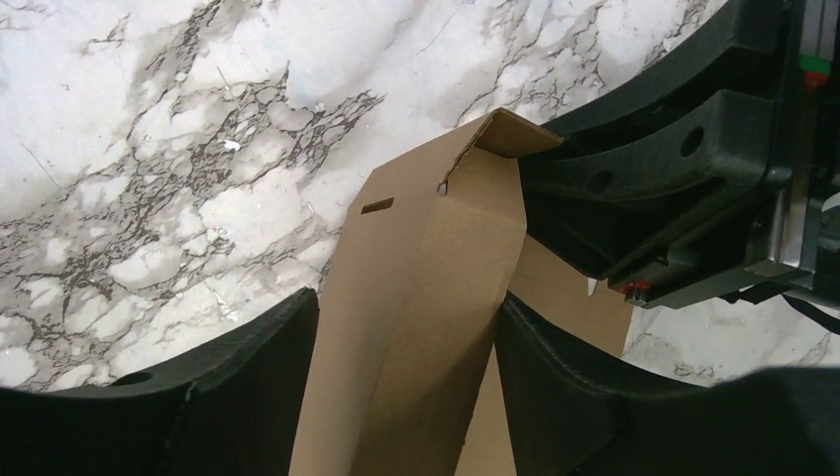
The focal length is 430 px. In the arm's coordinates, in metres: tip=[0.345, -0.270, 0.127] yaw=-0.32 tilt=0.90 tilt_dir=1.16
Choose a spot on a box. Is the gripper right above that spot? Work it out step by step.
Box: at (433, 233)
Spot straight below the gripper: (403, 297)
Offset right in the image ≈ 0.007 m
Offset up in the image ≈ 0.021 m
Image right, in the arm's axes = (cos(yaw), sin(yaw)) = (cos(-0.32), sin(-0.32)) = (0.949, -0.315)
Image up, in the arm's axes = (-sin(yaw), cos(yaw)) = (0.315, 0.949)
Move = offset right * image right + offset up * image up = 0.007 * (0.949, -0.315) + 0.021 * (0.315, 0.949) = (0.013, 0.018) m
Goal = tip + move = (0.345, -0.270) + (0.013, 0.018) = (0.358, -0.252) m
Distance to move = sqrt(0.013^2 + 0.018^2) = 0.022 m
Lined up (within 0.02 m)? 0.022 >= 0.02, so no
